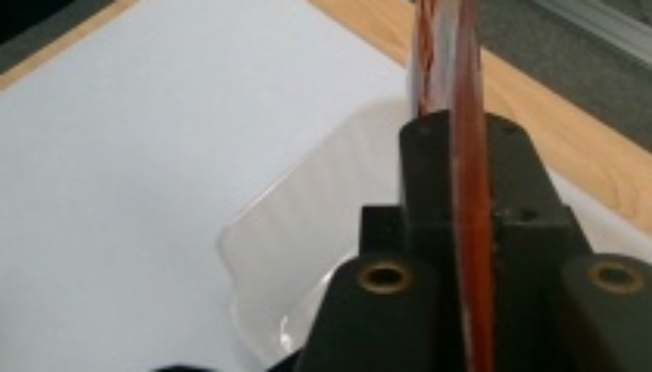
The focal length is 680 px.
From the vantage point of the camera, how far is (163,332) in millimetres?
418

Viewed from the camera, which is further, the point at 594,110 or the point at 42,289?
the point at 594,110

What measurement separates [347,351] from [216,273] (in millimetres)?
376

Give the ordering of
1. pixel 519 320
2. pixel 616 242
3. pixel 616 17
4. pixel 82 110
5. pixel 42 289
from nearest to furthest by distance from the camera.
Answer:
pixel 519 320 < pixel 616 242 < pixel 42 289 < pixel 82 110 < pixel 616 17

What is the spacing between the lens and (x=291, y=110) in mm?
488

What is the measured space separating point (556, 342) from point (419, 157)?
3.2 cm

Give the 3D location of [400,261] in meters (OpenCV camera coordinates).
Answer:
(0.009, 0.008, 0.077)

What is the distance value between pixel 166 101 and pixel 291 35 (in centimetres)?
10.6

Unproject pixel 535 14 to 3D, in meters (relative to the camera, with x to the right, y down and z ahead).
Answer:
(0.436, -0.357, 1.351)

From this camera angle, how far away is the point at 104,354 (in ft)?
1.377

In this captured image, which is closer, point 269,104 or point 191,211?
point 191,211

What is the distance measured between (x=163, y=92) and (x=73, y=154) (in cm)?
7.7

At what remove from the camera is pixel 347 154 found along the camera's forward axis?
1.222ft

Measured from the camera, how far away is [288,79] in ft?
1.658

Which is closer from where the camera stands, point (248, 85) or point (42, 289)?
point (42, 289)

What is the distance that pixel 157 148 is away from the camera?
0.493 m

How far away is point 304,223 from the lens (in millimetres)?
377

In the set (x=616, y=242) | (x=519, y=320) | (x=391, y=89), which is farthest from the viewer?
(x=391, y=89)

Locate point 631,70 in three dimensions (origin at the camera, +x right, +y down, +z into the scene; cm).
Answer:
(58.9, -22.1, 123.6)

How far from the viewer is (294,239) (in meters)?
0.378

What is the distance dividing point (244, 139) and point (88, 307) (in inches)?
5.73

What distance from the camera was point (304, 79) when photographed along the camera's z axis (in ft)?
1.650

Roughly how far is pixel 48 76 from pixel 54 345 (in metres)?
0.225
